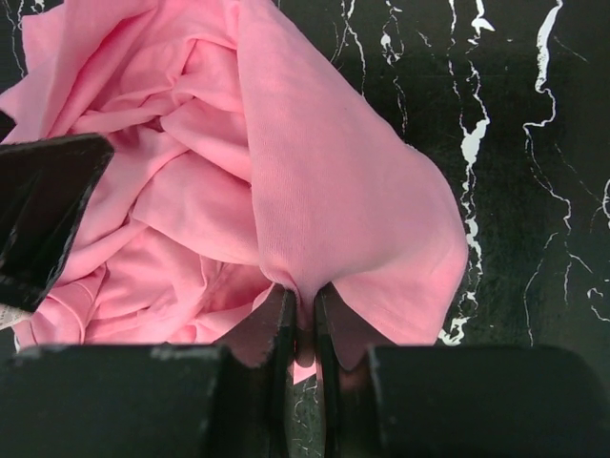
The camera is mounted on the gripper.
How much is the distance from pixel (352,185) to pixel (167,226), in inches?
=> 5.1 in.
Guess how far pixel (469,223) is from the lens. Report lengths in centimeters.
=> 23.8 cm.
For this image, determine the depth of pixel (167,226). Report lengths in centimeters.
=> 23.2 cm.
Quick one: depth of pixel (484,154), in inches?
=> 9.1 in.
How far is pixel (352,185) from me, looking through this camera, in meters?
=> 0.162 m.
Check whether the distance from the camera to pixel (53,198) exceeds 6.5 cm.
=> Yep.
